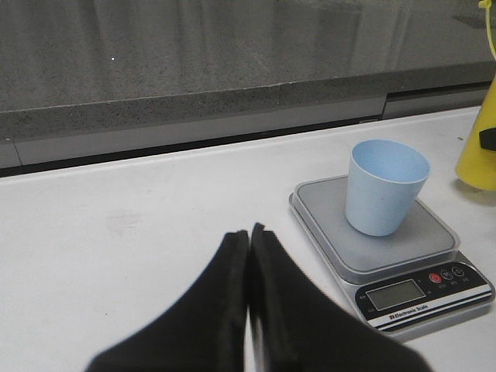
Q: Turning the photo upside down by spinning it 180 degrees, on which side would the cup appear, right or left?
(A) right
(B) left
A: B
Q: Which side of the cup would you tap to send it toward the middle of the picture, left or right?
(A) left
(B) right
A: B
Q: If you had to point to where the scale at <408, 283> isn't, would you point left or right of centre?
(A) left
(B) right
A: A
